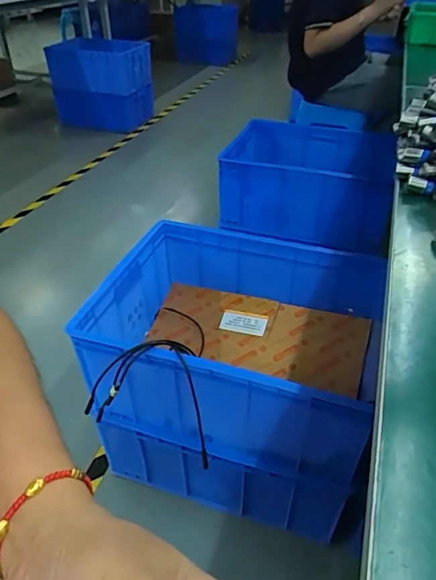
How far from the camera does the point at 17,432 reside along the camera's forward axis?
0.261 meters

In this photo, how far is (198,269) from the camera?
106.3cm

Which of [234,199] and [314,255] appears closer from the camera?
[314,255]

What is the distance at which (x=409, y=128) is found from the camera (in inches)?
24.54

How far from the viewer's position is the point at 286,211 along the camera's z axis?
1385 millimetres

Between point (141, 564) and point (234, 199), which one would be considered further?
point (234, 199)

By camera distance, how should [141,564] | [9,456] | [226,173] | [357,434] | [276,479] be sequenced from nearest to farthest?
[141,564]
[9,456]
[357,434]
[276,479]
[226,173]

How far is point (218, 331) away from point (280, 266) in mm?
200

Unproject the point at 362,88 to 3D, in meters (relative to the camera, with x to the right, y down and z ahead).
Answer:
(0.556, -0.779, 1.742)

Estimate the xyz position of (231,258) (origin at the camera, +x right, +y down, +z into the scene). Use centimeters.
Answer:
(3.0, -7.3, 103.2)

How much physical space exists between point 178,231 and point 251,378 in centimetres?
45.7

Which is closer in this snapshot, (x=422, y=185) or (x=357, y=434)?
(x=422, y=185)

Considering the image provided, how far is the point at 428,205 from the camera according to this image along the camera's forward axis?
53.9 cm

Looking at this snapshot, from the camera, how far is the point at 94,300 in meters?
0.808

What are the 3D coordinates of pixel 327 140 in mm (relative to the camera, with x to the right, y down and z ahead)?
(384, -526, 1596)

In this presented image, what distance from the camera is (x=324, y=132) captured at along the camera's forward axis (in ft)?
5.215

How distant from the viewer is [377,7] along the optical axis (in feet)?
5.063

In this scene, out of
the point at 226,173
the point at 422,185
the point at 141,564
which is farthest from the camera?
the point at 226,173

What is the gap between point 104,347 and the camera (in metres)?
0.755

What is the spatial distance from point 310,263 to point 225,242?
0.632 feet

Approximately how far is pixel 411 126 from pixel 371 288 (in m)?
0.403

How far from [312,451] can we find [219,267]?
46.3cm

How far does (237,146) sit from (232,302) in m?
0.762
